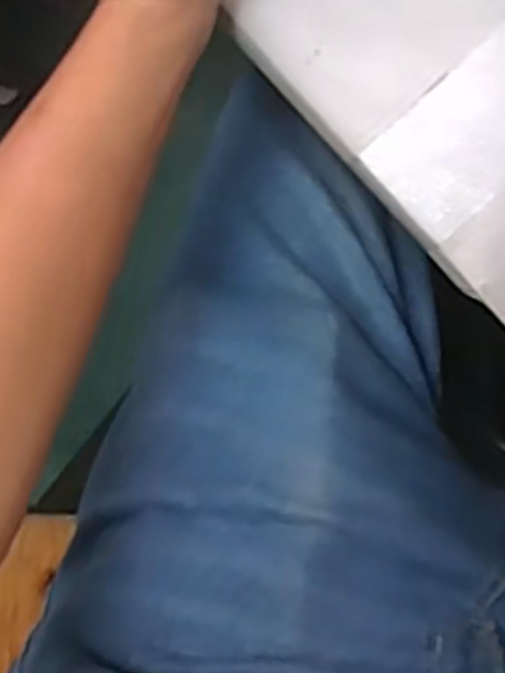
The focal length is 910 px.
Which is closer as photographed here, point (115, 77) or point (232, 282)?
point (115, 77)

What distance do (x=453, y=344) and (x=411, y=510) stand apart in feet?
0.384

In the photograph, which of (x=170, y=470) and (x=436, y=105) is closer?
(x=436, y=105)

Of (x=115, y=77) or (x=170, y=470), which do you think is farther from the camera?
(x=170, y=470)

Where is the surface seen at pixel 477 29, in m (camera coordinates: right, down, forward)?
(0.084, -0.115, 0.324)

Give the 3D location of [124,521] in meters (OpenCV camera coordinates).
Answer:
(-0.058, 0.083, 0.440)

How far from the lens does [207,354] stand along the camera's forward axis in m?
0.445

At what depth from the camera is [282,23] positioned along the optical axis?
0.333 m

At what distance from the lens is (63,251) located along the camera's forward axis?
0.307 m

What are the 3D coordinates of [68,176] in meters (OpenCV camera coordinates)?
(-0.061, -0.053, 0.303)

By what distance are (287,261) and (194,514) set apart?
12.9 centimetres

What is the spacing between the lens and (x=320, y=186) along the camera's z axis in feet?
1.576

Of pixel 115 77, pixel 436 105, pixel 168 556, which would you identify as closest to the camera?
pixel 115 77

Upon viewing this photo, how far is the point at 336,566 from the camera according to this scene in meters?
0.424

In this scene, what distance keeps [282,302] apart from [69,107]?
181mm

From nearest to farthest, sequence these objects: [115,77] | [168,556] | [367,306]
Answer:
[115,77] < [168,556] < [367,306]

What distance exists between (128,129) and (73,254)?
0.150 ft

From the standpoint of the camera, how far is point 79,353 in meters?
0.323

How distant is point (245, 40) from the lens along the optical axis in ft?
1.100

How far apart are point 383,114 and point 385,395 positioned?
0.176 m

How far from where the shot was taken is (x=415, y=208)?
341 mm

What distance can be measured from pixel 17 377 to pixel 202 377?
0.485ft

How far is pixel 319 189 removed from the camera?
1.574ft
